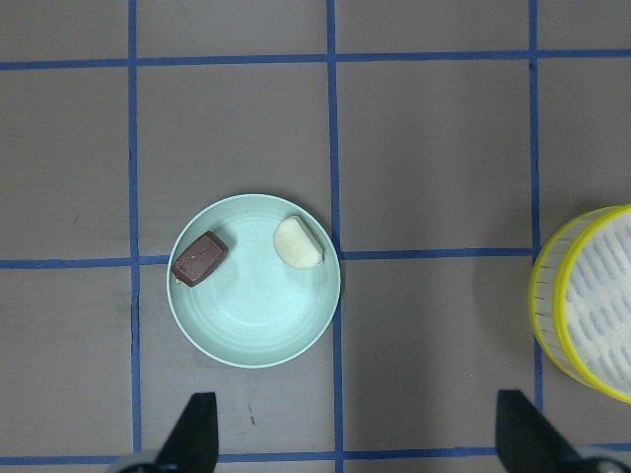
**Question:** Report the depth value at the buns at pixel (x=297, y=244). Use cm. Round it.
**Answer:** 51 cm

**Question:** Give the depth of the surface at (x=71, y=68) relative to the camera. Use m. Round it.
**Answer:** 0.55 m

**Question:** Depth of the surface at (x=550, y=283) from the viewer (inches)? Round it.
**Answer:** 20 in

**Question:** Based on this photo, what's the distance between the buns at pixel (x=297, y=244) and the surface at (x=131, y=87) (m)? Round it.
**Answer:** 0.28 m

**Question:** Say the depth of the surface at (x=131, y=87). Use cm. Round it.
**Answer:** 56 cm

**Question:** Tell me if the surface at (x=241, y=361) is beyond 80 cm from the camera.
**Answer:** no

